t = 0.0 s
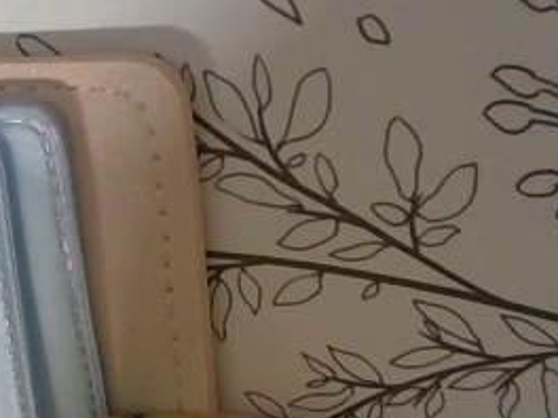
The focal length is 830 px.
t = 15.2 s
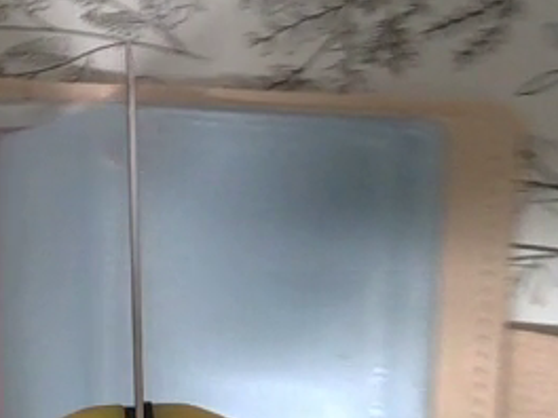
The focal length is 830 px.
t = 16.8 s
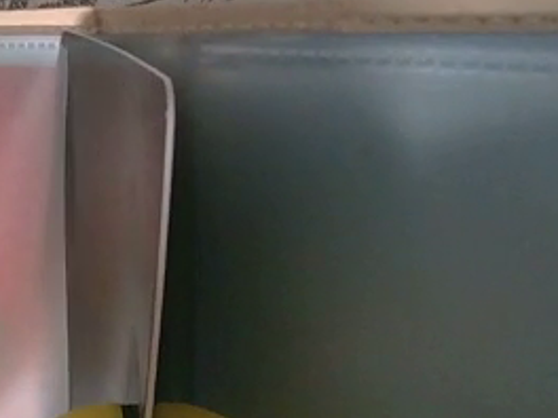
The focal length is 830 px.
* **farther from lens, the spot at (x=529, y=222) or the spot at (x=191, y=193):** spot at (x=191, y=193)
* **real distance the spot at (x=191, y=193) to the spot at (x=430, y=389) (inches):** 1.4
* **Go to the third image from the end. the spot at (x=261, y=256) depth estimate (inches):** 3.4
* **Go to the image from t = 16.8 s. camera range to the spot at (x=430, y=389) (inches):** 3.6
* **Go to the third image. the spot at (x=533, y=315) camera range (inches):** 3.3
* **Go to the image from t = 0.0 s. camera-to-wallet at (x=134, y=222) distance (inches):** 3.1
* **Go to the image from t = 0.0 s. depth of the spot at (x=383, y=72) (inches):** 3.0
